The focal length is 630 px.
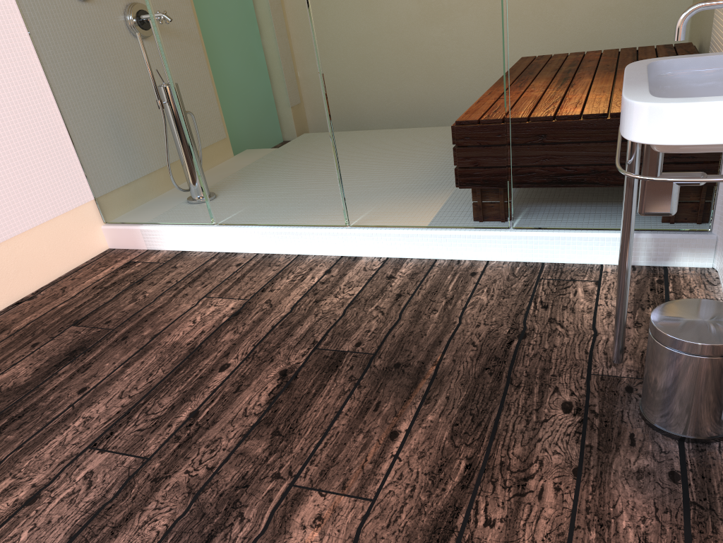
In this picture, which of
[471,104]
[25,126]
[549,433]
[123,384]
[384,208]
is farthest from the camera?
[25,126]

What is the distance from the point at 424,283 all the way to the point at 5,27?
2.08m

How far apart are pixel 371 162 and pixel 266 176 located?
492mm

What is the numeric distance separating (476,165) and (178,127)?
131 centimetres

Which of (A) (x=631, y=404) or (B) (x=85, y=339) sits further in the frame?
(B) (x=85, y=339)

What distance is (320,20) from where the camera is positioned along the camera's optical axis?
2.28 metres

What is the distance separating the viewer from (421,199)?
2.49 m

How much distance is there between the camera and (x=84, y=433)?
1.81 m

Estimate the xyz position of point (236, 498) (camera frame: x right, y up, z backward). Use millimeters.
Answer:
(-299, -484, -1503)

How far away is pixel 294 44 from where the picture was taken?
236 centimetres

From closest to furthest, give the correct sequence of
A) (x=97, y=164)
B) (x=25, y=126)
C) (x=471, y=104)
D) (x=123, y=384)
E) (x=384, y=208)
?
1. (x=123, y=384)
2. (x=471, y=104)
3. (x=384, y=208)
4. (x=25, y=126)
5. (x=97, y=164)

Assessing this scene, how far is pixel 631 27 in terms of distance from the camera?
6.40 ft

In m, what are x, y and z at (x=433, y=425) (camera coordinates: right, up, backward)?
(0.19, -0.34, -1.64)

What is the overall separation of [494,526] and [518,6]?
1612 millimetres

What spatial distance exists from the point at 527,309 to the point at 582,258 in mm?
410

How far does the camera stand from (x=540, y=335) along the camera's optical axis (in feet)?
6.43

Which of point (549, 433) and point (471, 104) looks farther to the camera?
point (471, 104)

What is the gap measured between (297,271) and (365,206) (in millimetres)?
397

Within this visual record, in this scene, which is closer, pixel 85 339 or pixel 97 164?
pixel 85 339

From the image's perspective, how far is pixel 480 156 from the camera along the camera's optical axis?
232 cm

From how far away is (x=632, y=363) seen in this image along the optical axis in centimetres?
177

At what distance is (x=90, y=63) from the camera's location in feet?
8.92

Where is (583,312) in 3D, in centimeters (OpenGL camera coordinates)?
(73, -5, -205)
